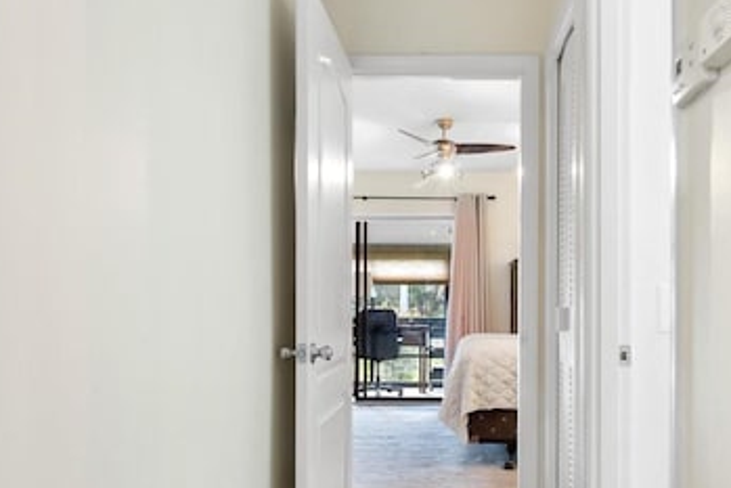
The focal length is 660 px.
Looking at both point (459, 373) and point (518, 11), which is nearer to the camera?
point (518, 11)

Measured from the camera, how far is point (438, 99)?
15.5ft

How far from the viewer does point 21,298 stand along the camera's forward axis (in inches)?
34.6

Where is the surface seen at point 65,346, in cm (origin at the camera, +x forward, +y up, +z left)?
(98, -15, 42)

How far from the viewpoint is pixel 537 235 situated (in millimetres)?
2733

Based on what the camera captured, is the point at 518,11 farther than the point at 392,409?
No

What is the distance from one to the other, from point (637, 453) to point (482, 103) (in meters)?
3.35

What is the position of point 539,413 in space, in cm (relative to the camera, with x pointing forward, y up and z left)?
(267, -72, -74)

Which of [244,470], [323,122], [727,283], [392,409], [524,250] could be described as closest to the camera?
[727,283]

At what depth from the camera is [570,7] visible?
2223 mm

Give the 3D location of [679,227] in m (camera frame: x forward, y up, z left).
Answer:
(1.16, 0.03, -0.58)

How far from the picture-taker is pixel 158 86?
1327 millimetres

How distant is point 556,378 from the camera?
8.25 feet

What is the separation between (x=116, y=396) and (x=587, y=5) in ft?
5.35

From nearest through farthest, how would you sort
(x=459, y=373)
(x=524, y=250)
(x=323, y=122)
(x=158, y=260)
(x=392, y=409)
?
(x=158, y=260)
(x=323, y=122)
(x=524, y=250)
(x=459, y=373)
(x=392, y=409)

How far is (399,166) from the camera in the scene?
273 inches

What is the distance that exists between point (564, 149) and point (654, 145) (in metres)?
0.58

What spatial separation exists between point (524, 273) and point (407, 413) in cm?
390

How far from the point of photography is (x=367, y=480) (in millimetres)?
3913

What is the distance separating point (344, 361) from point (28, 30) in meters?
1.76

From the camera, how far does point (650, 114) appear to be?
1912mm

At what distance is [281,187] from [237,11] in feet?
1.92

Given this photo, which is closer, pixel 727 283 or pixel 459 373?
pixel 727 283
